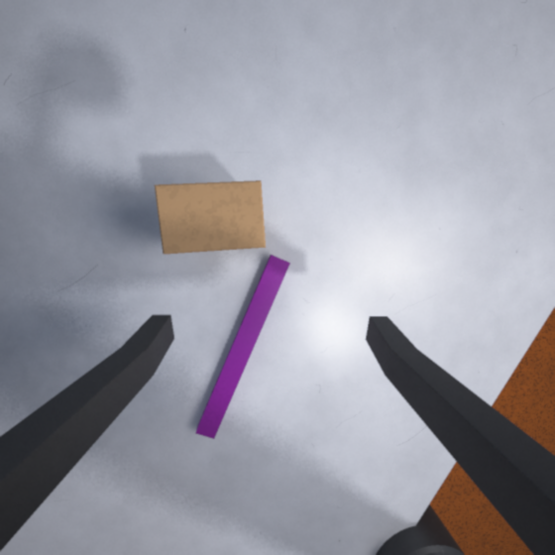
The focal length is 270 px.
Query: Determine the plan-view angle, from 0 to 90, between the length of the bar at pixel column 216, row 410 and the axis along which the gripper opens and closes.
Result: about 67°
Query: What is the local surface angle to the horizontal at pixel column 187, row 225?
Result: about 0°
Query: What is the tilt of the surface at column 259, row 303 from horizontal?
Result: about 0°
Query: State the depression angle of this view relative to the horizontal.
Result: about 80°
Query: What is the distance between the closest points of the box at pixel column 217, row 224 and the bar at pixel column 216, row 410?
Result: about 0.011 metres
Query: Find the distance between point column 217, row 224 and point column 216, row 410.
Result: about 0.149 metres
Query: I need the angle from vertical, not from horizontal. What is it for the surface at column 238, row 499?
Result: about 90°
